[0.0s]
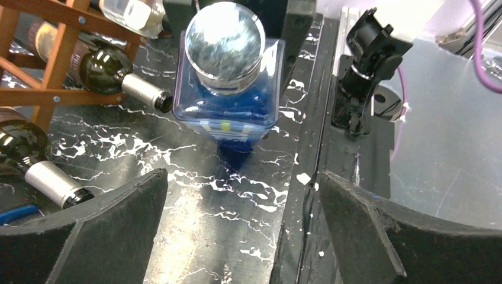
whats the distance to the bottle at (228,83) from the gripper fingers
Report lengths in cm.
approximately 6.0 centimetres
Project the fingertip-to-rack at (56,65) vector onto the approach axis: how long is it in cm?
approximately 19.2 centimetres
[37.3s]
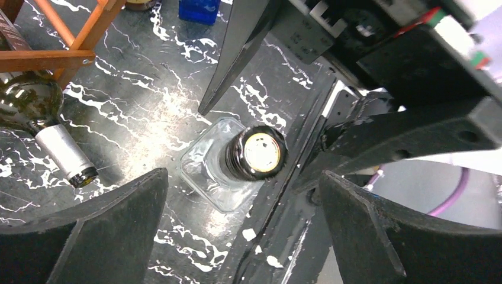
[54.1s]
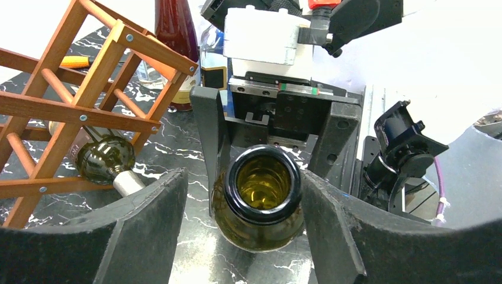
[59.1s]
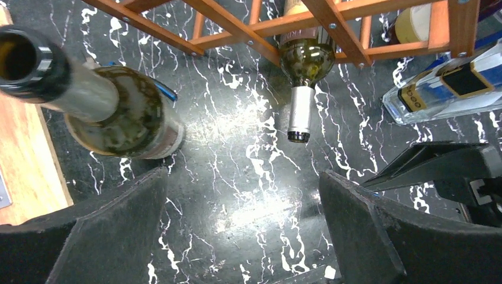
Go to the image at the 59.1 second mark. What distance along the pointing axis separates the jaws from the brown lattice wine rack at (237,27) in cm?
approximately 20.8 centimetres
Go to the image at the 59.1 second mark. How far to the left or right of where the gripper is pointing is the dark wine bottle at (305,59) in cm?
7.5 centimetres right
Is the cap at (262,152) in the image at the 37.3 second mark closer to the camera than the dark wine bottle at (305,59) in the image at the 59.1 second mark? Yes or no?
yes
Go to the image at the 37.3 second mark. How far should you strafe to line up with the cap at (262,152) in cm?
1.0 centimetres right
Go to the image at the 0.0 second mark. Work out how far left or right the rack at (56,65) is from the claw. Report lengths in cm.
23.1 centimetres left
